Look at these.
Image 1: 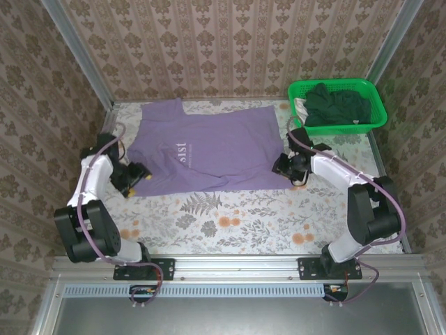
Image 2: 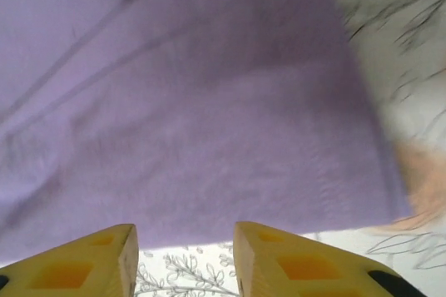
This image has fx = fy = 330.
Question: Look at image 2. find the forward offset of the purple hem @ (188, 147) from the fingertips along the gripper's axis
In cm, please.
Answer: Something like 6cm.

